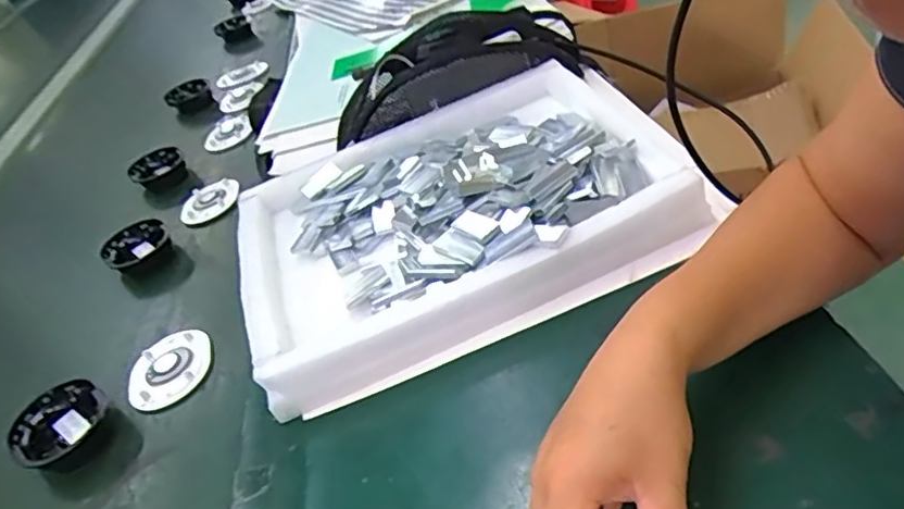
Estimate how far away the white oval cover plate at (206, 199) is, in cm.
76.1
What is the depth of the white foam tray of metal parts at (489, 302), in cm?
56.7
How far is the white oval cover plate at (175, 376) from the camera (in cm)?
55.0
